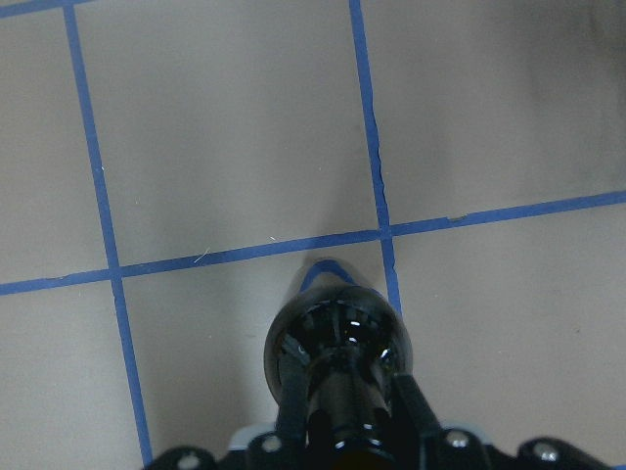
* **distance camera to the spot at pixel (474, 126):** 38.1 cm
* **distance camera to the spot at pixel (370, 247):** 39.2 cm
* **distance camera to the spot at pixel (479, 112):** 38.0 cm
* **distance camera to the spot at pixel (194, 117):** 39.0 cm
